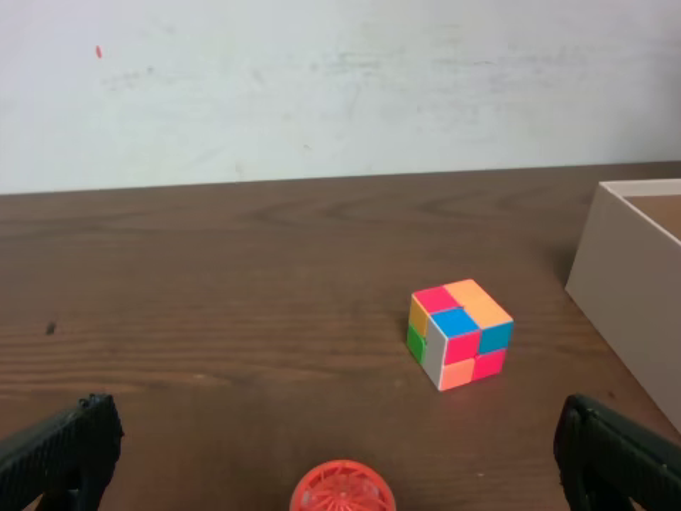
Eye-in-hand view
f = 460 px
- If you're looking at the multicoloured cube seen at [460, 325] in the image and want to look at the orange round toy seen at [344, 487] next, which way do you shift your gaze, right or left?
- left
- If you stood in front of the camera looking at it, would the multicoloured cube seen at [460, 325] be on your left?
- yes
